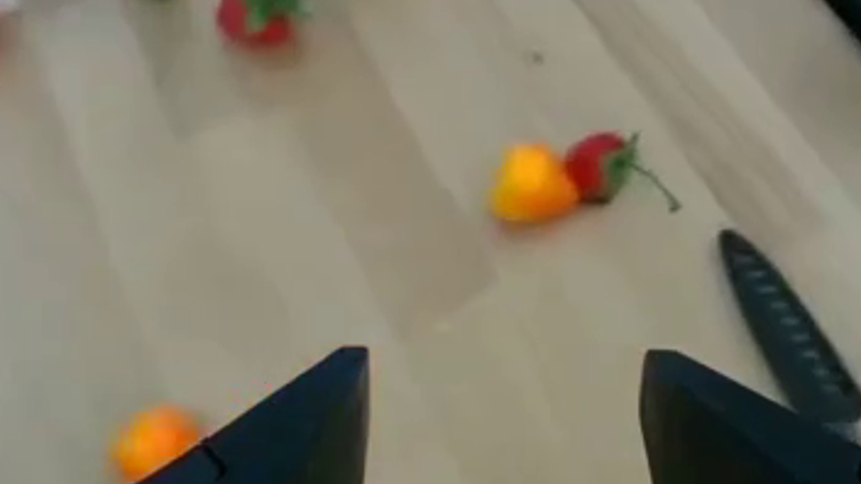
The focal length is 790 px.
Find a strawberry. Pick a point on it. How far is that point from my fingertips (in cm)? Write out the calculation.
Where the fingertips would meet: at (503, 384), depth ≈ 11.0 cm
Strawberry: at (258, 8), depth ≈ 35.0 cm
Forward = object depth − fingertip depth = 35.0 − 11.0 = 24.0 cm
Right of the fingertips ≈ -8.6 cm
Down from the fingertips ≈ -12.4 cm
Distance = √(forward² + right² + down²) = √(24.0² + (-8.6)² + (-12.4)²) = 28.3 cm
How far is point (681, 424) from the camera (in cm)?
9.2
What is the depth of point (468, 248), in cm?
32.6
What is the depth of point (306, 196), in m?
0.343
